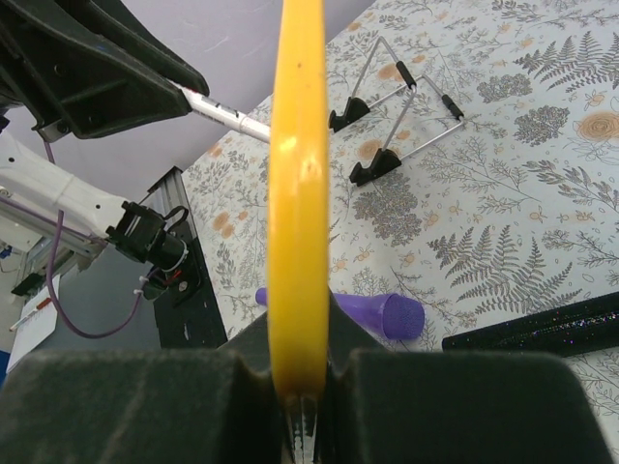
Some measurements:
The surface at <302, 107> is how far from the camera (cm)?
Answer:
roughly 6.5 cm
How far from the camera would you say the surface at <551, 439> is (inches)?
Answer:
roughly 1.2 in
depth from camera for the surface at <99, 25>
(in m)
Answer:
roughly 0.206 m
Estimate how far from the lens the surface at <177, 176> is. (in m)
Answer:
roughly 0.896 m
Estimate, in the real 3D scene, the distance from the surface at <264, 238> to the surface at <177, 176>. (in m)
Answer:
roughly 0.395 m
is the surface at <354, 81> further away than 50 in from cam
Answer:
no
